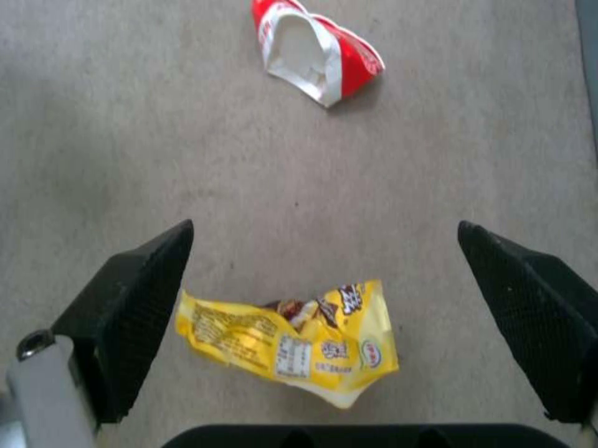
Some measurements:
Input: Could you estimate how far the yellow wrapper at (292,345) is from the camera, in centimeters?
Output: 26.4 centimeters
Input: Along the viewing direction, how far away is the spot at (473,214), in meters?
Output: 0.355 meters
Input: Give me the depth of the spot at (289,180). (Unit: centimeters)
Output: 32.7 centimeters
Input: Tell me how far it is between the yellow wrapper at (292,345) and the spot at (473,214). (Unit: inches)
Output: 9.6 inches
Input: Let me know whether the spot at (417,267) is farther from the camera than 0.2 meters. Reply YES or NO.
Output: YES
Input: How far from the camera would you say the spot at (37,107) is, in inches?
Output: 11.9 inches
